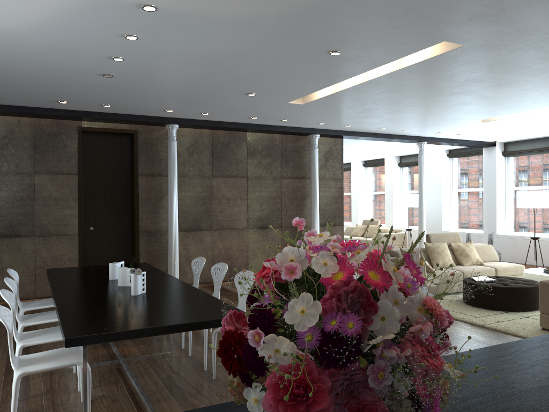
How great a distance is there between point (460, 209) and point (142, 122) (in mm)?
9339

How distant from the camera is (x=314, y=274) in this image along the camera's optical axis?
1026mm

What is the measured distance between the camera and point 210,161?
8967 mm

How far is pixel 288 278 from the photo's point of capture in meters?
0.93

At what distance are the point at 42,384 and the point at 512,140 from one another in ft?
37.1

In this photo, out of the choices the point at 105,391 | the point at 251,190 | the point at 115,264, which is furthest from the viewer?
the point at 251,190

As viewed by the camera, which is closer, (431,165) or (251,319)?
(251,319)

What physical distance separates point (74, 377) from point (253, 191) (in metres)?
5.66

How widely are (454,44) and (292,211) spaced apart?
18.4 ft

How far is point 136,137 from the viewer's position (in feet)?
27.3

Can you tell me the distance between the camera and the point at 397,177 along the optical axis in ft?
50.8

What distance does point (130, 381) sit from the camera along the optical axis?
4069 mm

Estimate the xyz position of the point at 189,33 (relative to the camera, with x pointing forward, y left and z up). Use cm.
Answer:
(414, 74, 150)

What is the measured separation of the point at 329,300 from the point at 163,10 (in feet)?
11.1

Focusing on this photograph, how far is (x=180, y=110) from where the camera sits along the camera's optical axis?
24.8 feet

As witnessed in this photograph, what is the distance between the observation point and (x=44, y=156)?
7675 mm

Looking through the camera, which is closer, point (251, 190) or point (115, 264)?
point (115, 264)

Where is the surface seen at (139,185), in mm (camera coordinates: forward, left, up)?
(8356, 2379, 353)

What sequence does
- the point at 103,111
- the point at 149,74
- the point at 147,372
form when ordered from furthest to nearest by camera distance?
the point at 103,111, the point at 149,74, the point at 147,372

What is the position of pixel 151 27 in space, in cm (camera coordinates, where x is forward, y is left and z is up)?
(399, 103, 150)

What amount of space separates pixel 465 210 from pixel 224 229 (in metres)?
7.55

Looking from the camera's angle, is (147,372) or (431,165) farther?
(431,165)

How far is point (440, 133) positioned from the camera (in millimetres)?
10423
